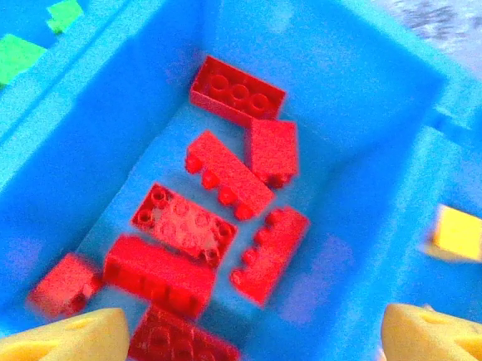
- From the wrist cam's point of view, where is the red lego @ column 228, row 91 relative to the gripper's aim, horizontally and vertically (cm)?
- Left: 1.8 centimetres and up: 4.2 centimetres.
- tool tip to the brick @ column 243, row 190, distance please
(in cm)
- 12.5 centimetres.
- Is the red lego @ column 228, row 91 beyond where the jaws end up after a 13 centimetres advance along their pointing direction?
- Yes.
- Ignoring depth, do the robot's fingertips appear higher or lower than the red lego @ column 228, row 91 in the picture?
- Lower.
